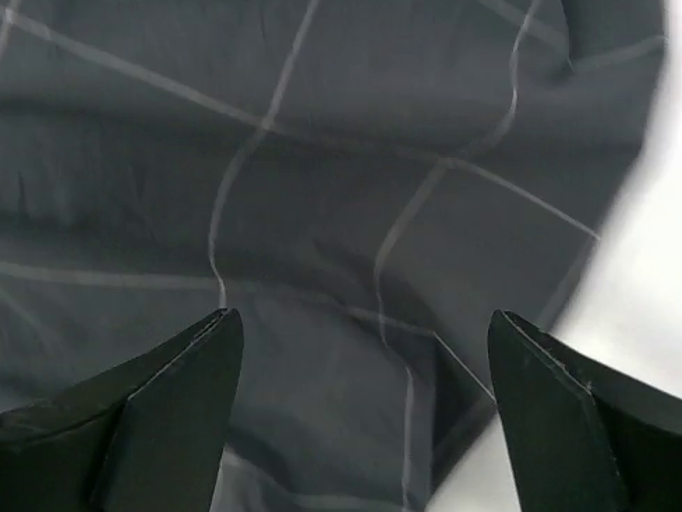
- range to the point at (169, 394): 10 centimetres
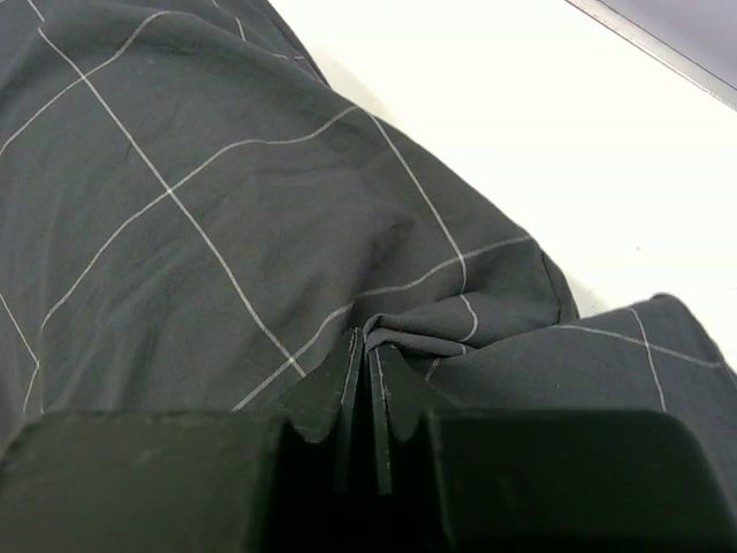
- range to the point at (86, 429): 3 centimetres
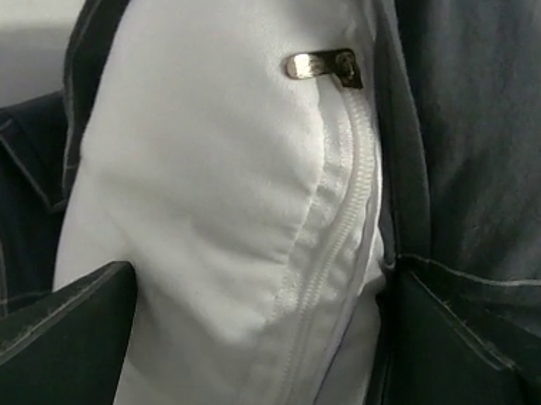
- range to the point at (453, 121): 13 centimetres
